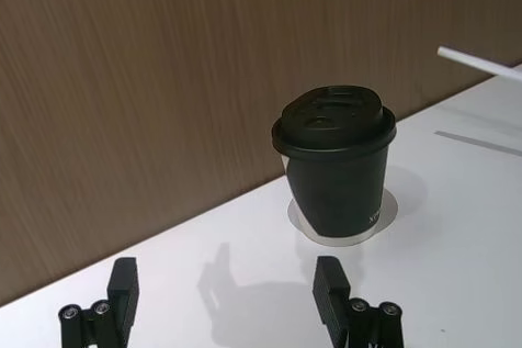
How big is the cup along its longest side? About 11.7cm
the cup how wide About 7.8cm
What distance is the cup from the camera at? About 29.4cm
